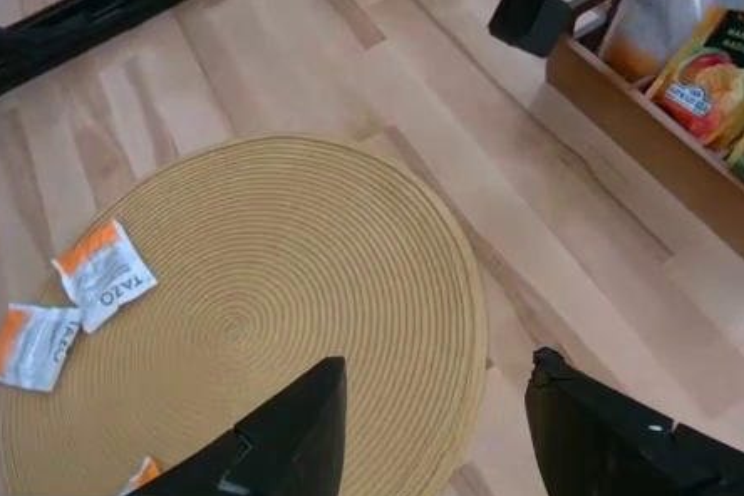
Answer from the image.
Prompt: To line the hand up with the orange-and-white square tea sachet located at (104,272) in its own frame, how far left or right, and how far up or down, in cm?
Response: 24.4cm left, 8.2cm down

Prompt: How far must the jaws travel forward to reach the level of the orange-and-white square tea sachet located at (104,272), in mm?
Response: 317mm

